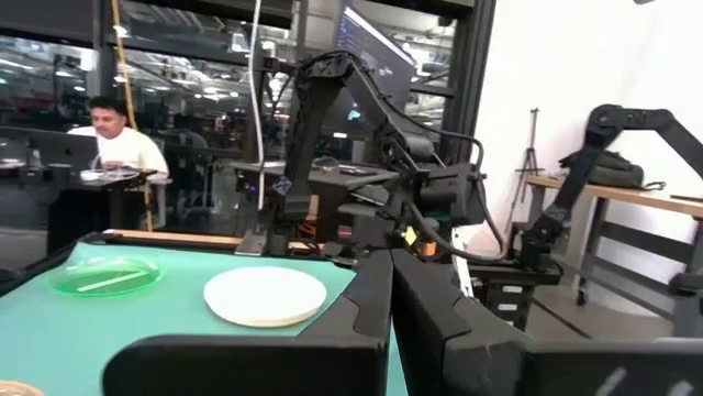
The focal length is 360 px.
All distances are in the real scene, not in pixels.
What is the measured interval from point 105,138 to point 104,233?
173.8 cm

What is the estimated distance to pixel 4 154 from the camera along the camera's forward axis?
1.85 m

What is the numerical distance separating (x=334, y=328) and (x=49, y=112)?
12.935 ft

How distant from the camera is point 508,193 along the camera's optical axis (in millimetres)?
3783

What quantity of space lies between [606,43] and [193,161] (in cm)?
392.9

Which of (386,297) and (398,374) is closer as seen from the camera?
(386,297)

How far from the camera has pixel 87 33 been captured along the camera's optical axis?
280.8 cm

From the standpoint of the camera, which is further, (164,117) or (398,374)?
(164,117)

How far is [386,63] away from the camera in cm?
130.9

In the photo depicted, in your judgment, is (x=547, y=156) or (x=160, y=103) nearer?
(x=160, y=103)

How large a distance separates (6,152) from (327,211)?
1.90m

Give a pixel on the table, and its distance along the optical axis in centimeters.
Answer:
(110, 179), 191.0 centimeters

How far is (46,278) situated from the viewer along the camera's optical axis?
54.6 cm

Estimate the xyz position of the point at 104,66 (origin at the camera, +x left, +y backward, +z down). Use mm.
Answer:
(2078, -2923, -1120)

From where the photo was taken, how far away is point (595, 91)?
3335 millimetres

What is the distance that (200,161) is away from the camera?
3349 mm

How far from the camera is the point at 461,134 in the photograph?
754 mm

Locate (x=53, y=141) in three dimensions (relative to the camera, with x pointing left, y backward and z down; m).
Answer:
(1.623, -1.891, -0.323)
